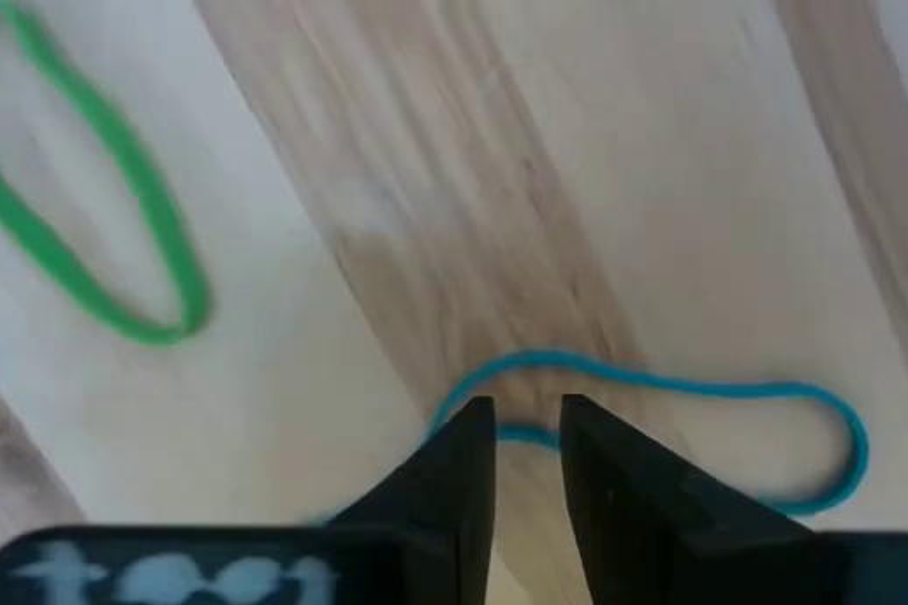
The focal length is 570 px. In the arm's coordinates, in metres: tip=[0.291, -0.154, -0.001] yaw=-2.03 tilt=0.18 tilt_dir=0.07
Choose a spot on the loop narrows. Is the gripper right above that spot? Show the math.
Loop narrows: pixel (519, 437)
Spot straight below the gripper: (533, 409)
Error right in the image ≈ -0.003 m
Error up in the image ≈ -0.006 m
Image right, in the arm's axes = (cos(yaw), sin(yaw)) = (cos(-2.03), sin(-2.03)) = (-0.443, -0.896)
Image up, in the arm's axes = (-sin(yaw), cos(yaw)) = (0.896, -0.443)
Move = error right * image right + error up * image up = -0.003 * (-0.443, -0.896) + (-0.006) * (0.896, -0.443) = (-0.004, 0.005) m
New position = tip + move = (0.291, -0.154) + (-0.004, 0.005) = (0.287, -0.149) m
Length of the move = sqrt((-0.004)^2 + 0.005^2) = 0.006 m
Lined up (within 0.02 m)? 0.006 < 0.02, so yes
